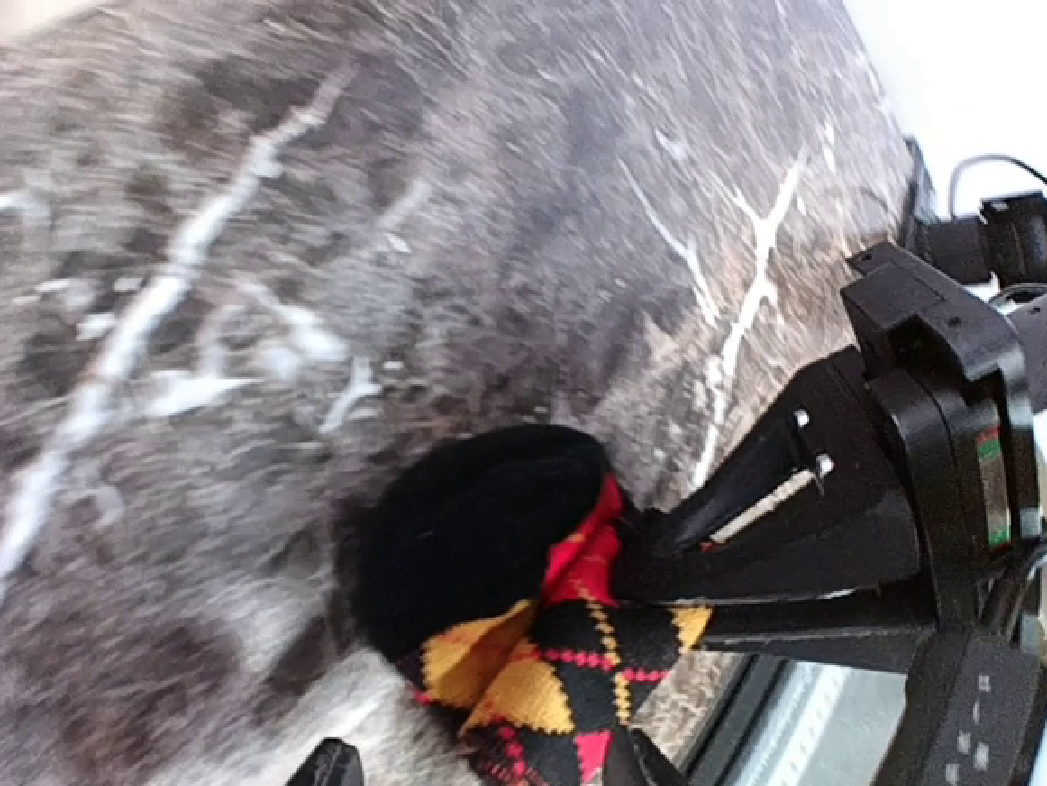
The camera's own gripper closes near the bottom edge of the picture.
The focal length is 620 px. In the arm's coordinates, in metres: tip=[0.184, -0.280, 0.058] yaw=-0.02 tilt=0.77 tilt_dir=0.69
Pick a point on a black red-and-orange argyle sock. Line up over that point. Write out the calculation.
Black red-and-orange argyle sock: at (491, 545)
Spot straight below the gripper: (351, 677)
Offset right in the picture ≈ 0.028 m
Offset up in the picture ≈ 0.030 m
Picture right, in the arm's axes = (cos(yaw), sin(yaw)) = (cos(-0.02), sin(-0.02)) = (1.000, -0.020)
Picture up, in the arm's axes = (-sin(yaw), cos(yaw)) = (0.020, 1.000)
Move = offset right × picture right + offset up × picture up = 0.028 × (1.000, -0.020) + 0.030 × (0.020, 1.000) = (0.029, 0.029) m
New position = tip + move = (0.184, -0.280) + (0.029, 0.029) = (0.213, -0.251) m
Length of the move = √(0.029² + 0.029²) = 0.041 m
Already lined up (within 0.02 m)? 0.041 ≥ 0.02, so no
